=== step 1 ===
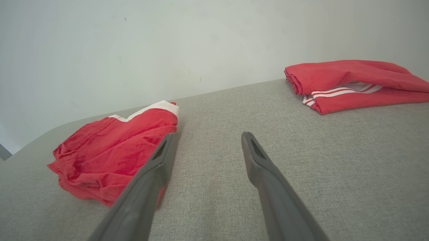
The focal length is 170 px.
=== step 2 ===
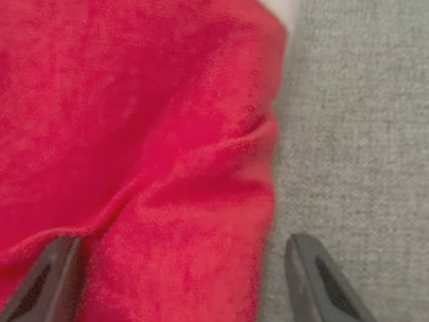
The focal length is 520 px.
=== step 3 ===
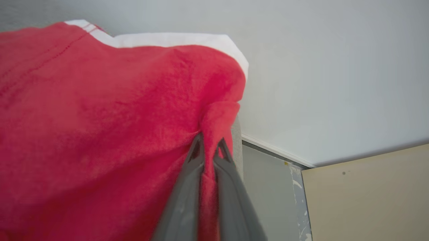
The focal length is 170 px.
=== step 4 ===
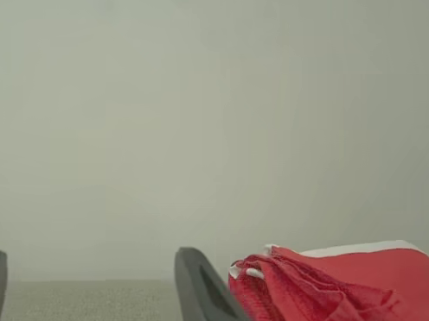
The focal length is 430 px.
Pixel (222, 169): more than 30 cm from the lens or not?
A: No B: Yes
B: Yes
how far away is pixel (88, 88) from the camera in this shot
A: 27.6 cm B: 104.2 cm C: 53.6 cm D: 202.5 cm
C: 53.6 cm
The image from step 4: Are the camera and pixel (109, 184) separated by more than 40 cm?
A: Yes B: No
A: Yes
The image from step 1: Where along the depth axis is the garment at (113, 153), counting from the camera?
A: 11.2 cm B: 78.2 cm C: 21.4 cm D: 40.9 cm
C: 21.4 cm
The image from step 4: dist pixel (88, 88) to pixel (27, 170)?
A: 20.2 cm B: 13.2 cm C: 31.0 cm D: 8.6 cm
B: 13.2 cm
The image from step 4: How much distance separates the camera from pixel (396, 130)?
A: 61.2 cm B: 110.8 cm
A: 61.2 cm
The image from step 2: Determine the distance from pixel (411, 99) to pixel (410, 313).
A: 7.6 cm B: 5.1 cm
B: 5.1 cm
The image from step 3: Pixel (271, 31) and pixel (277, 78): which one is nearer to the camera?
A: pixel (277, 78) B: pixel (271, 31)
B: pixel (271, 31)
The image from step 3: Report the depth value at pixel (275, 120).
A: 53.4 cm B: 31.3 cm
A: 53.4 cm
